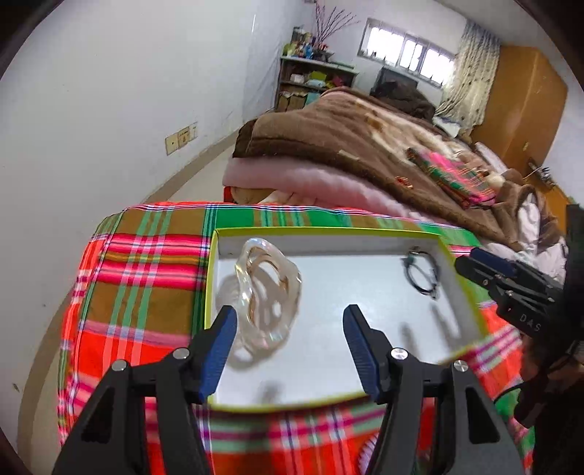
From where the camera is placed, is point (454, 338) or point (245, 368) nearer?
point (245, 368)

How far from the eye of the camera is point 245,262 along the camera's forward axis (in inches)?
6.82

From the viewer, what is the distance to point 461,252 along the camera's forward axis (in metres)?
0.292

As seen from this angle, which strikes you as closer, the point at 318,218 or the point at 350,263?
the point at 350,263

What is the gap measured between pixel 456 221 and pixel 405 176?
0.572ft

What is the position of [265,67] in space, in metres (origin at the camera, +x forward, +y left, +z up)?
(1.387, 0.186, 1.509)

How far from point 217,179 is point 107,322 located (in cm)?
114.7

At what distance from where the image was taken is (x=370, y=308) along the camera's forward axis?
0.205m

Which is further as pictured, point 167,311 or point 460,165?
point 460,165

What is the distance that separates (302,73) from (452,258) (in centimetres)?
231.0

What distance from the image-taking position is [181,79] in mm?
715

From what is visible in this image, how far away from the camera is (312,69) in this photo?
5.486 feet

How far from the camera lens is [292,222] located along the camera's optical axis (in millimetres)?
261

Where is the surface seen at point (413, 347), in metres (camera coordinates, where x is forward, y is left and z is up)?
(0.181, -0.123, -0.094)

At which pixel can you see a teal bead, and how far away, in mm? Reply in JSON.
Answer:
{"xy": [410, 259], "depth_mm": 244}

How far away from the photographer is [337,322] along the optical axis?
0.192 meters

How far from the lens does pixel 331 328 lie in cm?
18.7

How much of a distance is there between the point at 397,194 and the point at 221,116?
1.237 metres

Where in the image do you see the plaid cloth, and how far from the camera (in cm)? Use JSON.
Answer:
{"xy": [145, 277], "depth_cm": 18.4}
